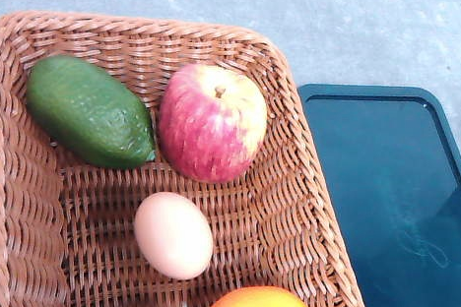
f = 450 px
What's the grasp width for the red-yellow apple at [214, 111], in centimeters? 6.8 centimeters
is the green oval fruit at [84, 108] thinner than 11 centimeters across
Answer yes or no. Yes
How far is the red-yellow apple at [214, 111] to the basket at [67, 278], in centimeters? 13.5 centimeters
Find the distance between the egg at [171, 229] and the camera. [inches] 10.4 inches
